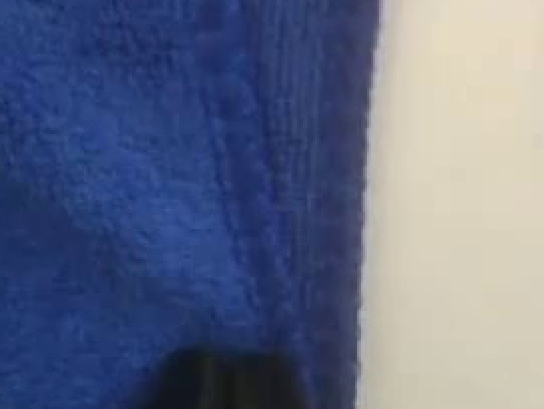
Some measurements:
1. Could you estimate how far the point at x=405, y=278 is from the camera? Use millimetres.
116 millimetres
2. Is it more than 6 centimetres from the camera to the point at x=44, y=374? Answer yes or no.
yes
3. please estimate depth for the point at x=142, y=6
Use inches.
4.2 inches
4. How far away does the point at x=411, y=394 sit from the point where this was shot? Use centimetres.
12.0 centimetres
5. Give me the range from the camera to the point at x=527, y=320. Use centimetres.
11.7 centimetres
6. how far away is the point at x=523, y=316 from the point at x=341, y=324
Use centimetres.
2.1 centimetres
